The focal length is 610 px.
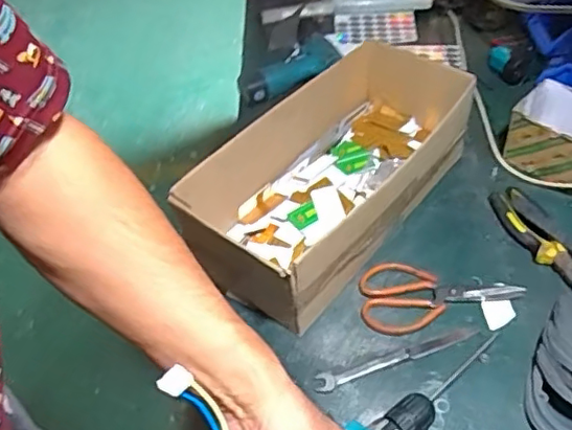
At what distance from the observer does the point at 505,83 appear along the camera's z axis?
107.2 centimetres

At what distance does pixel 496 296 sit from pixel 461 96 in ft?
0.906

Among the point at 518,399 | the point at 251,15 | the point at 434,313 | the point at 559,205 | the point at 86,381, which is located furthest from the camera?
the point at 86,381

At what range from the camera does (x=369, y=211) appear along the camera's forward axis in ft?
2.352

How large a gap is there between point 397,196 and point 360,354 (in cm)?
20.3

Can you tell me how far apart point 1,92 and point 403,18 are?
3.292 ft

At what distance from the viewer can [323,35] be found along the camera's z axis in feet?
3.769

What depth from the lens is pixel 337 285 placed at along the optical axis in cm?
77.7

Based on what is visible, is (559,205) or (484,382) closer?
(484,382)

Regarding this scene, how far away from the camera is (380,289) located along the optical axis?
31.17 inches

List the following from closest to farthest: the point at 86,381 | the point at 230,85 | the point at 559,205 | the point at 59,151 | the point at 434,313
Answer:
the point at 59,151 → the point at 434,313 → the point at 559,205 → the point at 86,381 → the point at 230,85

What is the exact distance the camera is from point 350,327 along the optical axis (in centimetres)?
76.2

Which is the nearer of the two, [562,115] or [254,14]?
[562,115]

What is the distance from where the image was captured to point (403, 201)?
2.675 feet

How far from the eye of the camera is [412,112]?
95.4 cm

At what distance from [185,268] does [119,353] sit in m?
1.167

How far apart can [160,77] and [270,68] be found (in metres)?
1.465

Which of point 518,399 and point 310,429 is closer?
point 310,429

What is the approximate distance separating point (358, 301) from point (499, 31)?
0.708m

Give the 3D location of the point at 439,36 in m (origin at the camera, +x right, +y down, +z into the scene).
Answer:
(0.316, -0.367, 1.220)

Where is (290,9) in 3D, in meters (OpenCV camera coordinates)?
(0.009, -0.405, 1.187)

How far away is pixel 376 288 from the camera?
31.20 inches

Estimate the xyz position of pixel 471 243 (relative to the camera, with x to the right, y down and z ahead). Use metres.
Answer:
(0.257, 0.039, 0.837)
